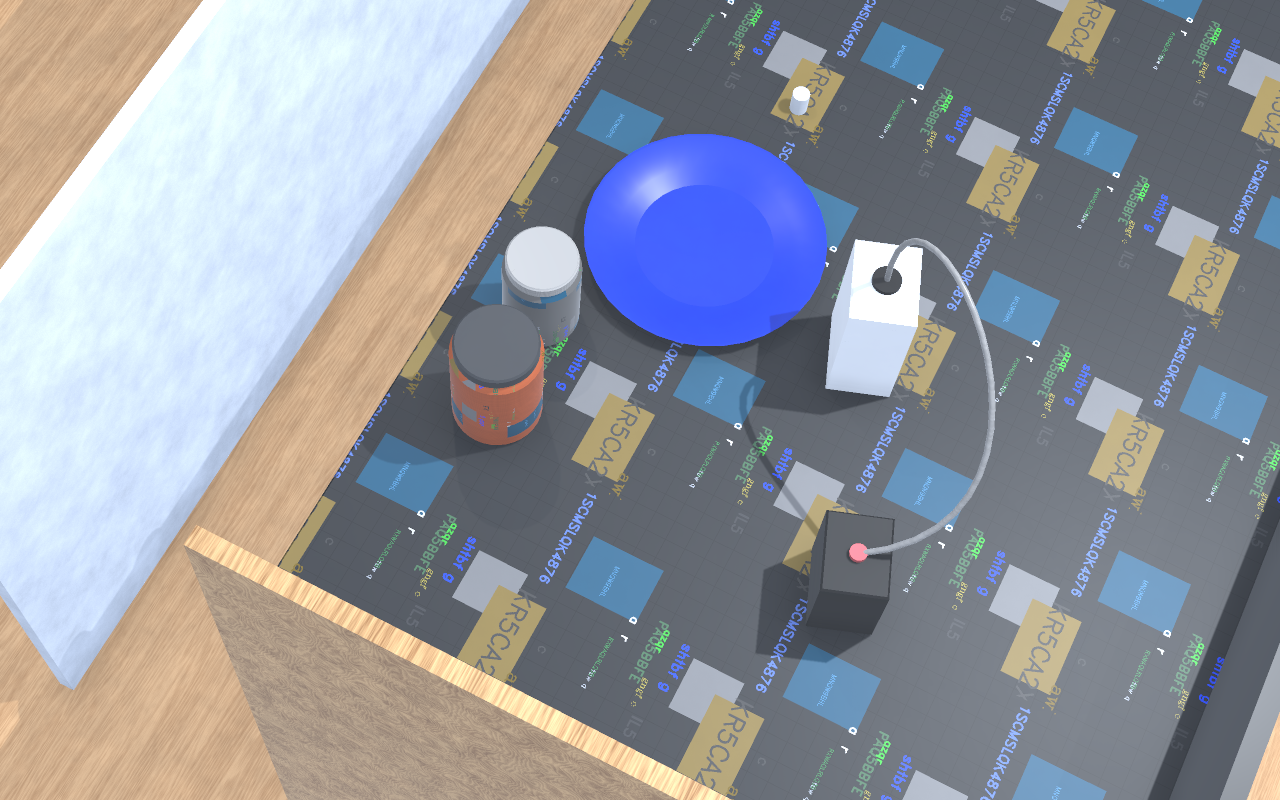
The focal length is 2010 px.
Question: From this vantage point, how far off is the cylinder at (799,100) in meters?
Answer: about 2.14 metres

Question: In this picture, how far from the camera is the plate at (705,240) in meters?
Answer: about 2.08 metres

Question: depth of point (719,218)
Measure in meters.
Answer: about 2.10 metres

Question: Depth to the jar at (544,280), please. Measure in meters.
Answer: about 1.92 metres

